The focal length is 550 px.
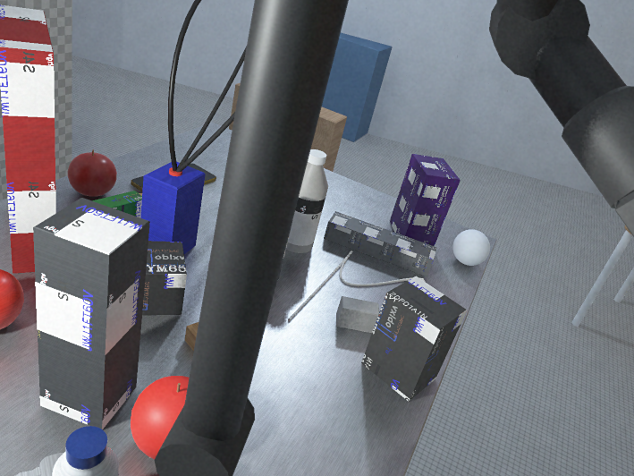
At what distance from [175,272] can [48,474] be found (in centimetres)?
26.5

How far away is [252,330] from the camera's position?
33.5 cm

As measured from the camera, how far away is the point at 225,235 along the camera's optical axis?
30.0cm

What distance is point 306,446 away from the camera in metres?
0.609

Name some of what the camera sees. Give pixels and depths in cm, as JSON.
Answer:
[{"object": "bottle", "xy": [308, 205], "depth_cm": 88.3}, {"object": "box", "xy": [412, 336], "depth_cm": 66.7}, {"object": "key", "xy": [35, 472], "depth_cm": 51.6}]

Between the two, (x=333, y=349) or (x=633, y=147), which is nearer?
(x=633, y=147)

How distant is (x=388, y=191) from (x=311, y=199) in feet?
6.511

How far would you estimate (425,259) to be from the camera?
37.14 inches

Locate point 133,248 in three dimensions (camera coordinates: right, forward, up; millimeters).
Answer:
(-165, 499, -9)

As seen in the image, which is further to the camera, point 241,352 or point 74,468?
point 74,468

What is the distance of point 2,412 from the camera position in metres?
0.563

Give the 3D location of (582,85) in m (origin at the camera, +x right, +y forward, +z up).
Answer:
(0.159, 0.326, 0.091)

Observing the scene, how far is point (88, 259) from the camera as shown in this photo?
1.533ft

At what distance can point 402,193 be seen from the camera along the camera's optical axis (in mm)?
1049

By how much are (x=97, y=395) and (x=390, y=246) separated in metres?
0.550

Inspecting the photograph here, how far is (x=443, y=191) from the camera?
97.7cm

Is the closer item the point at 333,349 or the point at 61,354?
the point at 61,354

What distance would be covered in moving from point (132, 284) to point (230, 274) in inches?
9.83
